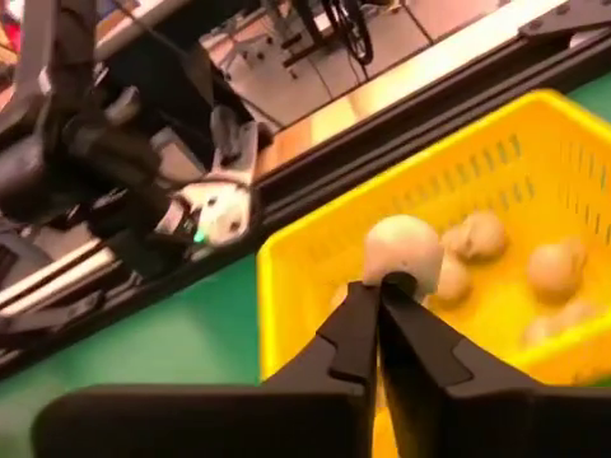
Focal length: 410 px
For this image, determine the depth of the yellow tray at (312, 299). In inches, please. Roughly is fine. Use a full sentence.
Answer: Relative to the camera, the yellow tray at (312, 299) sits at a depth of 8 in.
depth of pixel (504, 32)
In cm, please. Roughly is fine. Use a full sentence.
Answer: From the lens, pixel (504, 32) is about 33 cm away.
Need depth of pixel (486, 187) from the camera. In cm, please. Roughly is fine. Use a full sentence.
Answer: Pixel (486, 187) is at a depth of 19 cm.
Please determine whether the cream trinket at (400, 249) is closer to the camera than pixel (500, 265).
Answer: yep
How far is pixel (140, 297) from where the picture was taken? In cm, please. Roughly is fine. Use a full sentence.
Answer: The distance between the lens and pixel (140, 297) is 34 cm.
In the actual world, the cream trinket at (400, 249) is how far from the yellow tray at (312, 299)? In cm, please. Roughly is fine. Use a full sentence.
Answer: The direct distance between the cream trinket at (400, 249) and the yellow tray at (312, 299) works out to 11 cm.
